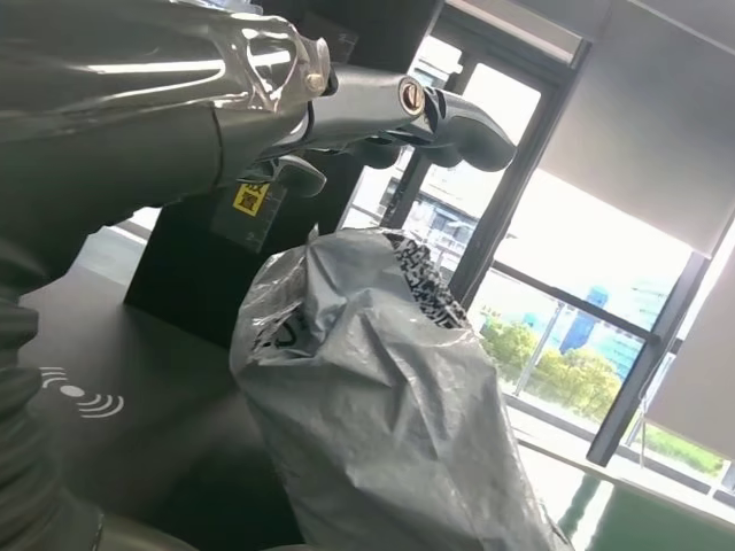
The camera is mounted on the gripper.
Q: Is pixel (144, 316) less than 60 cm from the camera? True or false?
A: True
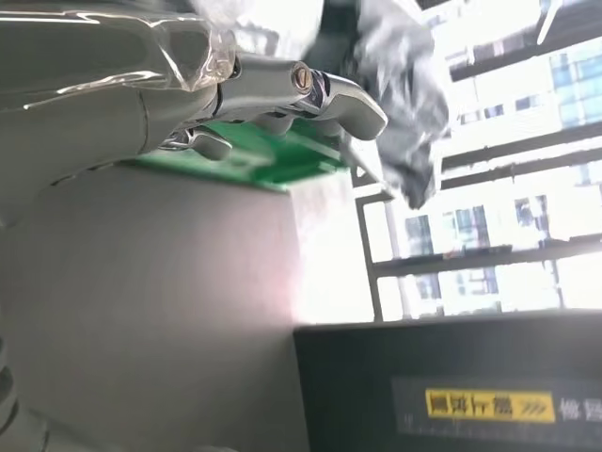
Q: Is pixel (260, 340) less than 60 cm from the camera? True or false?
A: True
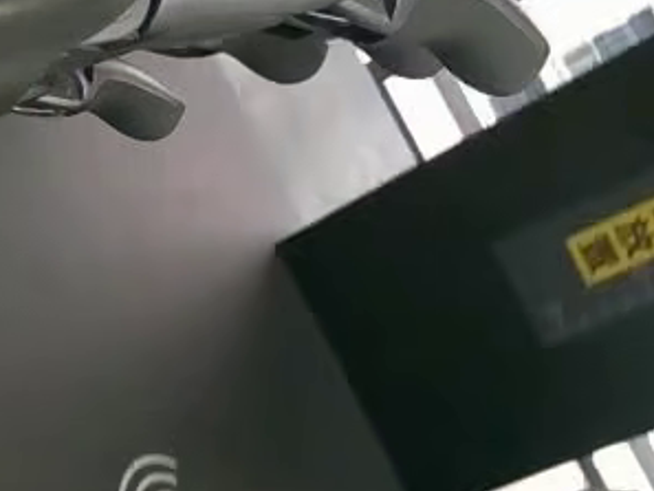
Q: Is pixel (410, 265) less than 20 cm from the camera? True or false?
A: False
